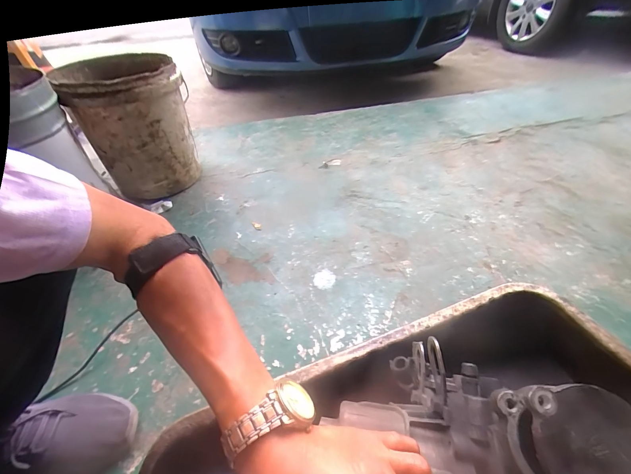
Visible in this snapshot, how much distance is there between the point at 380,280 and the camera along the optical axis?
62.8cm

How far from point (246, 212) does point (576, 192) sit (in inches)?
35.28

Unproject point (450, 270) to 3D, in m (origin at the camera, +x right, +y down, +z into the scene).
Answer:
(0.288, 0.072, 0.636)

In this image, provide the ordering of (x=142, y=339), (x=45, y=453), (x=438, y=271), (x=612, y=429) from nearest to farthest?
(x=612, y=429) → (x=45, y=453) → (x=142, y=339) → (x=438, y=271)

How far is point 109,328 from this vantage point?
572 mm

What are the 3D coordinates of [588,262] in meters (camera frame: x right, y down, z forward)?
(0.576, 0.053, 0.629)

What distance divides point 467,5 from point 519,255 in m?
1.32

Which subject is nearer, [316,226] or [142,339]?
[142,339]

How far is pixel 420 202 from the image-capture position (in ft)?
2.65

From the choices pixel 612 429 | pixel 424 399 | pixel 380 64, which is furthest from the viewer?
pixel 380 64

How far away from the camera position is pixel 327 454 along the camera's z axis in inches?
8.35

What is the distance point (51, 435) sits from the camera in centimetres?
40.0

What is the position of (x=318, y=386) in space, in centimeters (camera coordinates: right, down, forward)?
(0.4, 19.8, 39.5)

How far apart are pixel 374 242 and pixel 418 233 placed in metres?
0.11

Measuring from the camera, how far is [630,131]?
98.3 centimetres

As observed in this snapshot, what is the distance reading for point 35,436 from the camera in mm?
392

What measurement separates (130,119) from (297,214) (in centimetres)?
44.6

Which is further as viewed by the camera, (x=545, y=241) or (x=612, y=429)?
(x=545, y=241)

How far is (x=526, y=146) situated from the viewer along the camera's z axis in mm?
958

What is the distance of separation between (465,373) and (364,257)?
1.315 feet

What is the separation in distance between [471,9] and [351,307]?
158.1 centimetres

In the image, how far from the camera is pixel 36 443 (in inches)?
15.28
